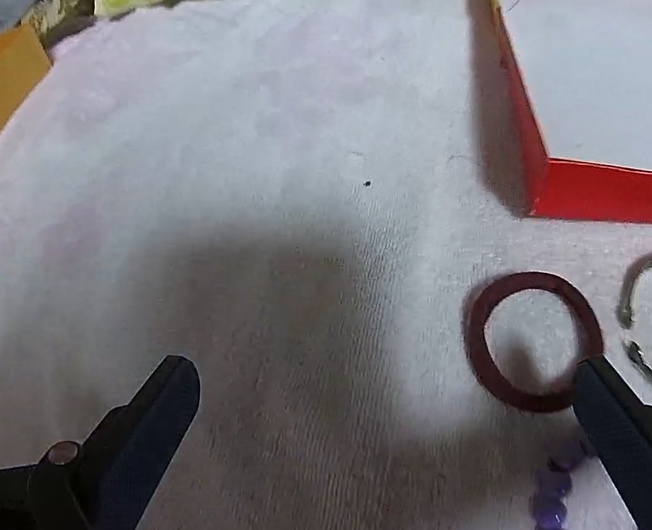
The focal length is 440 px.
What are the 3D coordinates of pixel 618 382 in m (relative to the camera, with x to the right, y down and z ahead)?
(0.069, 0.030, 0.085)

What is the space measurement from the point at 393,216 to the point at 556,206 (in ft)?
0.216

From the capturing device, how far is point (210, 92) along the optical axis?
0.246 meters

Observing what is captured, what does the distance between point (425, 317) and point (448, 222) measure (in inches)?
1.68

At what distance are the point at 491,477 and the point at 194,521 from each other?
97 millimetres

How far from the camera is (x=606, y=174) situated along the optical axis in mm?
130

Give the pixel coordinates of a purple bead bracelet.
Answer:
[555,521]

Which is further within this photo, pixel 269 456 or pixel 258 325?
pixel 258 325

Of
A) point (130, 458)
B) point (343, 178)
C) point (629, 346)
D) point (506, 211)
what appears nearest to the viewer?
point (130, 458)

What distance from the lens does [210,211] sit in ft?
0.630

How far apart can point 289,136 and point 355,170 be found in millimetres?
43

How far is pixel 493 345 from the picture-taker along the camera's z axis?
5.45 inches

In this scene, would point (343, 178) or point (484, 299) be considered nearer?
point (484, 299)

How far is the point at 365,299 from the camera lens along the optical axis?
0.156 m

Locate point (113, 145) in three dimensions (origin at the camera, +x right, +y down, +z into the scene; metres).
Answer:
(-0.131, -0.069, 0.236)

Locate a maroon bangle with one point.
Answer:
(477,337)

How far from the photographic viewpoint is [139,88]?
0.883ft

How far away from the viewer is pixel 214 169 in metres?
0.206

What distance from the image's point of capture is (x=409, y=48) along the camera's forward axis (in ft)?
0.784
